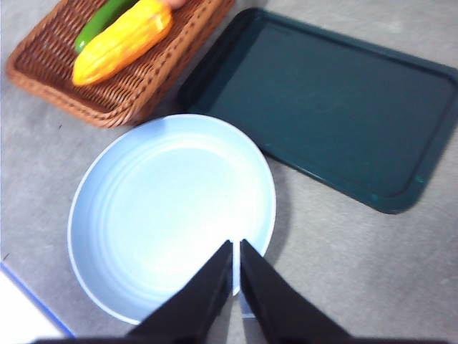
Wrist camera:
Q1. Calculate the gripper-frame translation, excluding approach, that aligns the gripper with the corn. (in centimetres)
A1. left 12.6cm, up 7.8cm

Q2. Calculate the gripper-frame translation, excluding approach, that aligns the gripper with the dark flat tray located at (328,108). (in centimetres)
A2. right 9.5cm, up 1.2cm

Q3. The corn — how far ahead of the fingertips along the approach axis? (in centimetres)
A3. 28.6cm

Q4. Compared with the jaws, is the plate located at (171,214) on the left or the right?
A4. left

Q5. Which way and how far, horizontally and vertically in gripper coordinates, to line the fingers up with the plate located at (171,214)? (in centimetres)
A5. left 6.3cm, down 8.3cm

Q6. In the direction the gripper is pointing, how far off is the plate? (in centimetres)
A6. 17.7cm

